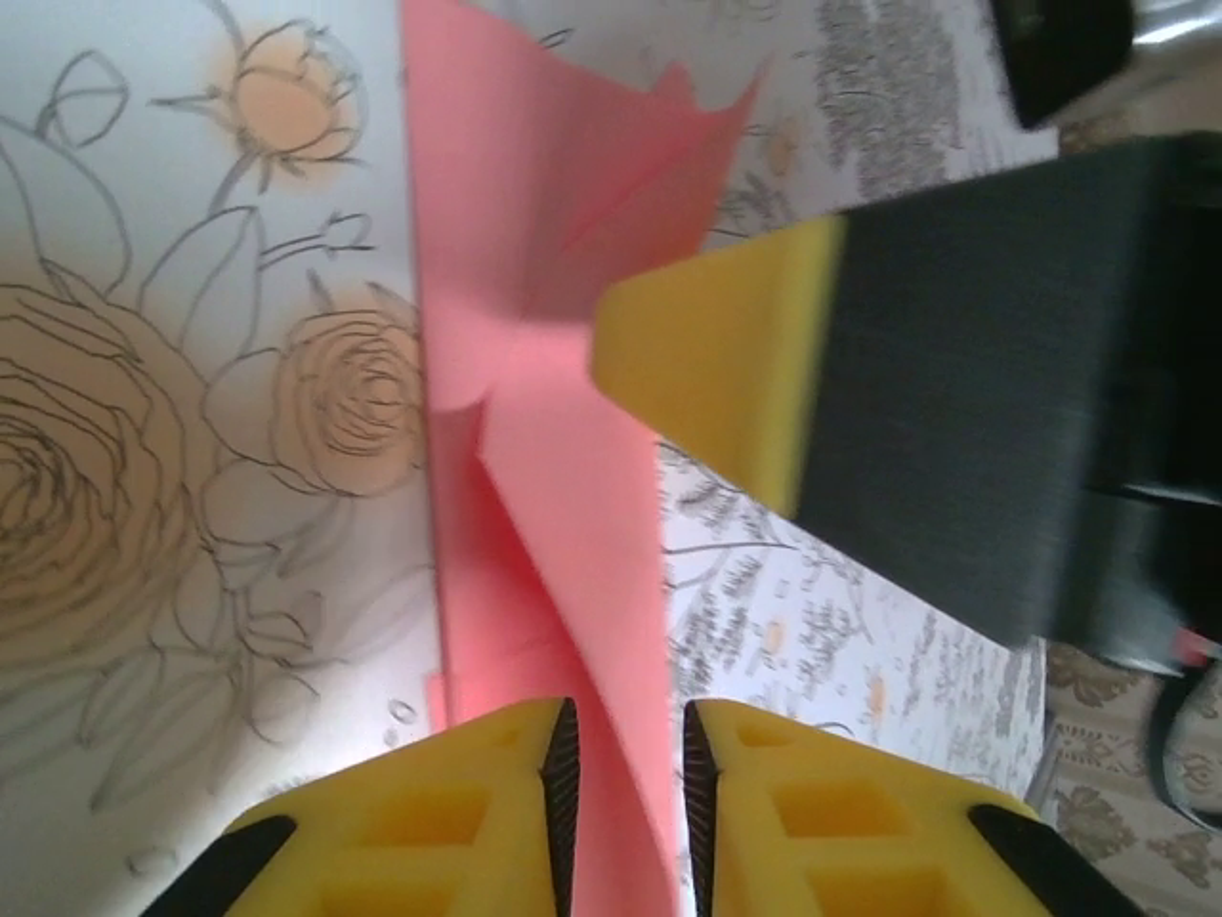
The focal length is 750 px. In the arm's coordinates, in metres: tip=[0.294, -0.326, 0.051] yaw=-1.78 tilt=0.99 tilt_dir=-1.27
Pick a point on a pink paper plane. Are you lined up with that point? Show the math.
Pink paper plane: pixel (543, 497)
Going straight down, the gripper lands at: (444, 678)
Offset right in the picture ≈ 0.022 m
Offset up in the picture ≈ 0.027 m
Picture right, in the arm's axes = (cos(yaw), sin(yaw)) = (cos(-1.78), sin(-1.78)) = (-0.208, -0.978)
Picture up, in the arm's axes = (-sin(yaw), cos(yaw)) = (0.978, -0.208)
Move = offset right * picture right + offset up * picture up = 0.022 * (-0.208, -0.978) + 0.027 * (0.978, -0.208) = (0.022, -0.027) m
New position = tip + move = (0.294, -0.326) + (0.022, -0.027) = (0.316, -0.353) m
Length of the move = sqrt(0.022^2 + (-0.027)^2) = 0.035 m
Lined up (within 0.02 m)? 0.035 >= 0.02, so no
